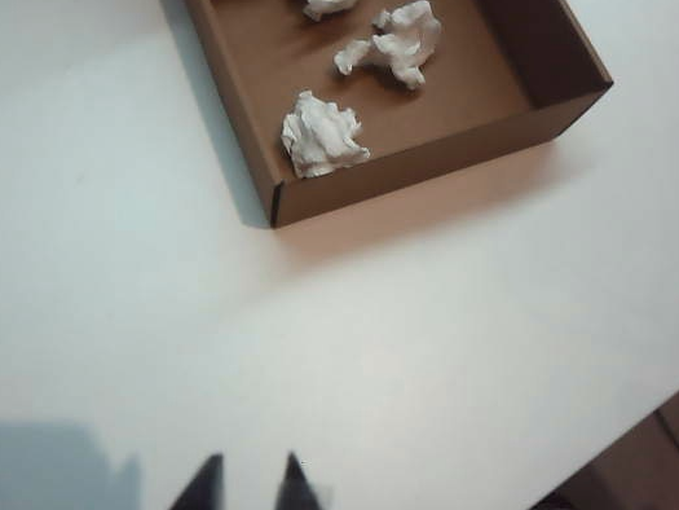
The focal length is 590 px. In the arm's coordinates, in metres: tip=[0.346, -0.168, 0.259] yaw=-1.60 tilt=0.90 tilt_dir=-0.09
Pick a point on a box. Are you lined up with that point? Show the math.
Box: pixel (515, 71)
Going straight down, the gripper lands at: (259, 482)
Error right in the image ≈ 0.159 m
Error up in the image ≈ 0.262 m
Image right, in the arm's axes = (cos(yaw), sin(yaw)) = (cos(-1.60), sin(-1.60)) = (-0.029, -1.000)
Image up, in the arm's axes = (-sin(yaw), cos(yaw)) = (1.000, -0.029)
Move = error right * image right + error up * image up = 0.159 * (-0.029, -1.000) + 0.262 * (1.000, -0.029) = (0.257, -0.167) m
New position = tip + move = (0.346, -0.168) + (0.257, -0.167) = (0.603, -0.335) m
Distance to move = sqrt(0.257^2 + (-0.167)^2) = 0.306 m
Lined up (within 0.02 m)? 0.306 >= 0.02, so no
